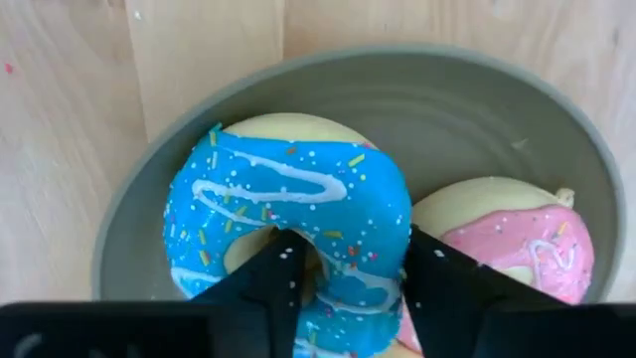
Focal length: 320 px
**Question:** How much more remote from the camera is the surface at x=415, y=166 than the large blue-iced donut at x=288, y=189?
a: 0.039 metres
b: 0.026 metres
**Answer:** a

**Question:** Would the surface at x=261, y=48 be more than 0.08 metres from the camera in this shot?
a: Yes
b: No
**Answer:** a

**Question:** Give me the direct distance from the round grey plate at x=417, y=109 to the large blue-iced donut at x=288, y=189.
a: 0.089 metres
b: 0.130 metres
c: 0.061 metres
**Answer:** c

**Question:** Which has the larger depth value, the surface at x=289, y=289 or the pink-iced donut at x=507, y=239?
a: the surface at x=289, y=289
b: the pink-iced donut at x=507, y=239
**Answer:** b

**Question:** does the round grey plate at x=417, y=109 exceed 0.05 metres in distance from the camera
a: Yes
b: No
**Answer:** a

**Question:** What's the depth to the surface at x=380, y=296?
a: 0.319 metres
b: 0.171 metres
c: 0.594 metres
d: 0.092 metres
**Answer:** d

